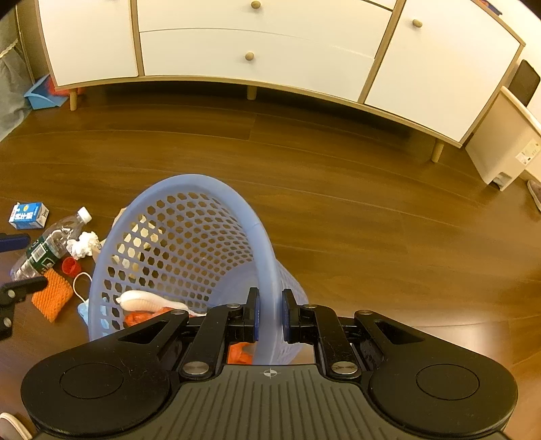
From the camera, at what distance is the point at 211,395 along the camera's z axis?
0.160 feet

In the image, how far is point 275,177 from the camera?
579mm

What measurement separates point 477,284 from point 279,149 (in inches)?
26.53

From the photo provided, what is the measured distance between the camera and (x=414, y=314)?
453 millimetres

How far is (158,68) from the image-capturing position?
1.737 ft

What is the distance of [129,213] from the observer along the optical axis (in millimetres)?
219

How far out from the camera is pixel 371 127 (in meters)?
0.758

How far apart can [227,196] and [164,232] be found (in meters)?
0.125

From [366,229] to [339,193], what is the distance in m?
0.110

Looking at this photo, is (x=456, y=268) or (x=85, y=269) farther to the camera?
(x=456, y=268)

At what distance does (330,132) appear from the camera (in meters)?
0.708

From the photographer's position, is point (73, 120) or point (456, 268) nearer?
point (456, 268)

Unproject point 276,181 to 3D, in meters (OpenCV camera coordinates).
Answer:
(0.011, -0.125, 0.574)

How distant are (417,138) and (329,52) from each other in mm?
518

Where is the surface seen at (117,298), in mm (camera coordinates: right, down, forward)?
(-171, 69, 235)

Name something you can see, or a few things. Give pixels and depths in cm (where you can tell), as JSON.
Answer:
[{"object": "plastic bottle", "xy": [47, 249]}, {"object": "light blue perforated basket", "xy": [264, 250], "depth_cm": 13.6}, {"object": "small blue carton", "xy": [29, 215]}, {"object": "crumpled orange bag", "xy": [139, 316]}, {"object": "white paper wad", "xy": [83, 244], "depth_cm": 38.8}, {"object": "red cap", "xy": [69, 266], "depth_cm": 37.3}]

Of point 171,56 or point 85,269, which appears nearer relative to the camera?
point 85,269

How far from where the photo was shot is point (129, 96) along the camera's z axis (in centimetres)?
68.1
